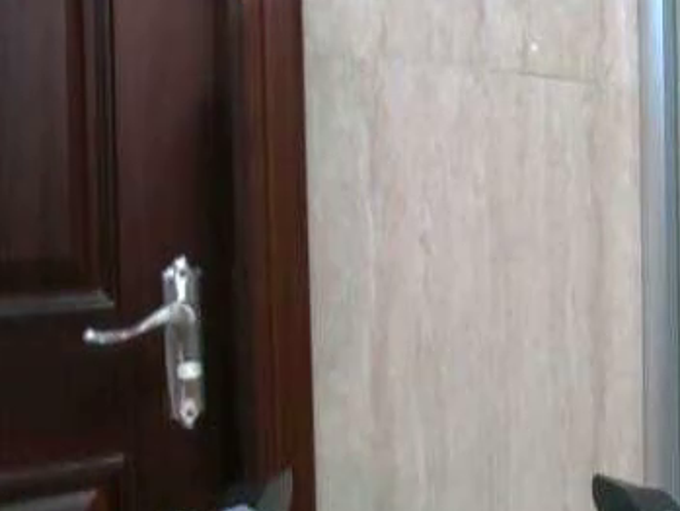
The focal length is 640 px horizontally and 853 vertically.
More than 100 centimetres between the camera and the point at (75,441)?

No

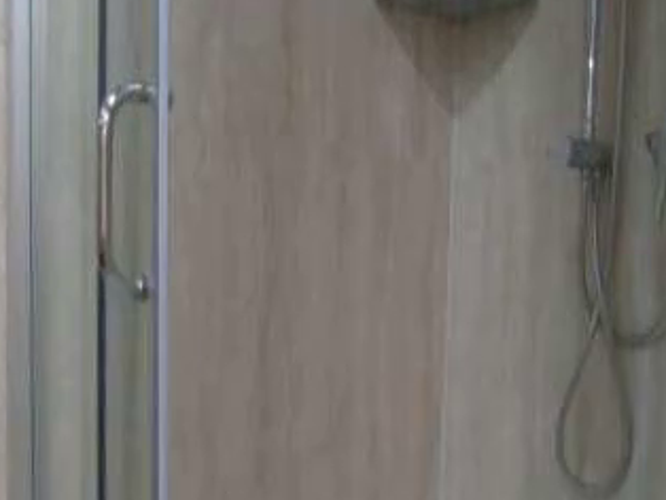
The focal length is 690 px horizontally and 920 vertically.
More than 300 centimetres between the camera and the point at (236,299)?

No

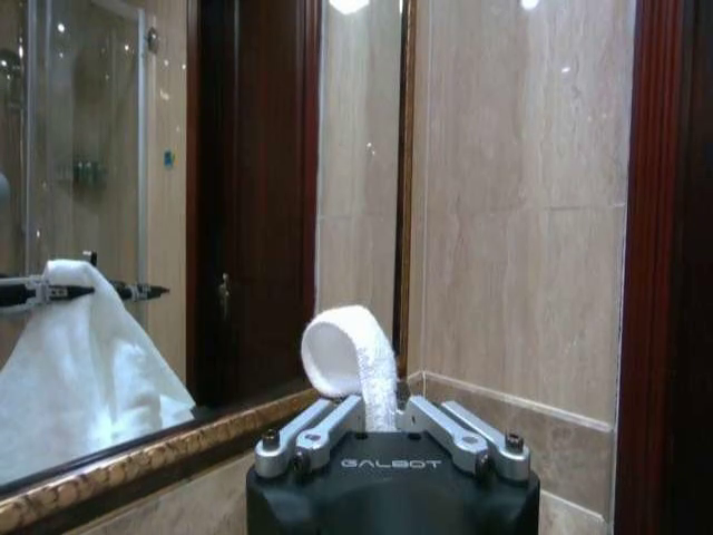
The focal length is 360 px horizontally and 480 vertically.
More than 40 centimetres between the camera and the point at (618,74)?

Yes

